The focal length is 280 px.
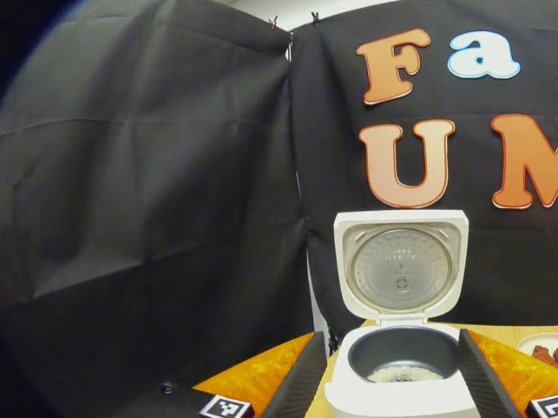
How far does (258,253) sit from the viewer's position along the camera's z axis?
3.139 ft

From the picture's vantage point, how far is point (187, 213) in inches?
30.53

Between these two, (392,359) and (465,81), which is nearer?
(392,359)

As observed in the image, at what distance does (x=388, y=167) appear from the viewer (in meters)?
0.88

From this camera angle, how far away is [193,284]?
2.491 ft

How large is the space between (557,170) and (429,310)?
565 millimetres

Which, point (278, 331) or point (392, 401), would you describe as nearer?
point (392, 401)

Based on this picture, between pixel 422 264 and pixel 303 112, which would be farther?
pixel 303 112

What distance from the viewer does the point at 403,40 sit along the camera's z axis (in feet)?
2.56

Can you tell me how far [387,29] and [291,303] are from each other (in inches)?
50.24

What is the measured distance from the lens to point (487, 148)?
2.007ft

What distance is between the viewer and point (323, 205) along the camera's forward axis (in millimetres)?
1102

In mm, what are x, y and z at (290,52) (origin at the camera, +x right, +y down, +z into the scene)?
(-27, -858, 1175)

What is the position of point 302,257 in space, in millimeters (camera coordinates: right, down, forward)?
(91, 221, 1119)

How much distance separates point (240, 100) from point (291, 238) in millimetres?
625

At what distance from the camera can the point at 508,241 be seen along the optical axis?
0.58m

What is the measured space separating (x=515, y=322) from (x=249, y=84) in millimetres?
1347
